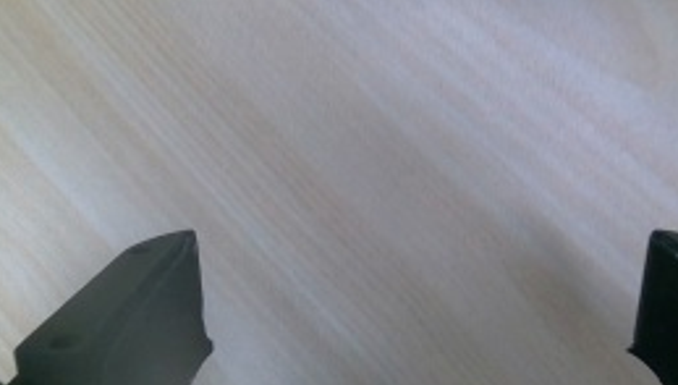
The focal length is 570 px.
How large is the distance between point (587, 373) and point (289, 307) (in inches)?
3.11

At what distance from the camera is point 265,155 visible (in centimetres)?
15.4

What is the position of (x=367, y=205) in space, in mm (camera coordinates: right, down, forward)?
(8, 4, 148)

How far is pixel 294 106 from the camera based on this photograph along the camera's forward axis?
0.152 meters

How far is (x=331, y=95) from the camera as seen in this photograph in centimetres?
15.0

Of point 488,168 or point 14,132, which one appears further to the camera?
point 14,132

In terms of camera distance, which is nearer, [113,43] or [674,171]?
[674,171]

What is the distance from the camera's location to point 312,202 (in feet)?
0.497

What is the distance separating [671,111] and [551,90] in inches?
1.12

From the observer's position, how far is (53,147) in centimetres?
16.6

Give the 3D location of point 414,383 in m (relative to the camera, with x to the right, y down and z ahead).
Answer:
(0.020, 0.051, 0.147)

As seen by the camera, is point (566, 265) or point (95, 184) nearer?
point (566, 265)

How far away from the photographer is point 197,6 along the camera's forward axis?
0.514 feet

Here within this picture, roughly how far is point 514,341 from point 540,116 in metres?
0.057

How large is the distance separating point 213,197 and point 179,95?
29mm

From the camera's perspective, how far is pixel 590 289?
0.137 metres

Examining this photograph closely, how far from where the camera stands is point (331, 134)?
0.150 m

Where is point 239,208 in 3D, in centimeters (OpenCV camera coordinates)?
(-2.7, 0.4, 15.6)

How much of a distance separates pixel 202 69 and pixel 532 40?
0.281ft

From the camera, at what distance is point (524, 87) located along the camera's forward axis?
0.140 m

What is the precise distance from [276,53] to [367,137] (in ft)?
0.108
